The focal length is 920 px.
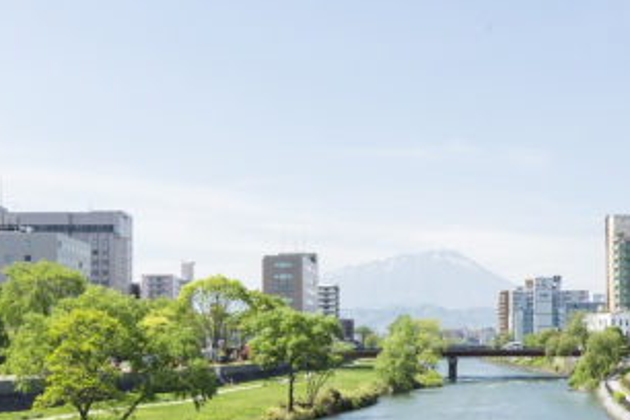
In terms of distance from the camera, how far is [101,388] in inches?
2203

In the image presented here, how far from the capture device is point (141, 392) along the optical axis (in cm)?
5900

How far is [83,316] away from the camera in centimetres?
5686

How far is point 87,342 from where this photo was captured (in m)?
55.1

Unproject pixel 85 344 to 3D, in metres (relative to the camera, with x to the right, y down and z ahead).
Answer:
(-13.70, 8.10, 54.99)

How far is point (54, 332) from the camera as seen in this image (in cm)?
5616

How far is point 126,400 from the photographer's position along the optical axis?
194 feet

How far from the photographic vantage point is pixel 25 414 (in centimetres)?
7479

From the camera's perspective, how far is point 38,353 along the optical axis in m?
57.3

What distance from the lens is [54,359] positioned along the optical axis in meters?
55.1

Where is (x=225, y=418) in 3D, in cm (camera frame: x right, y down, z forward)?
(-776, 1816, 7903)
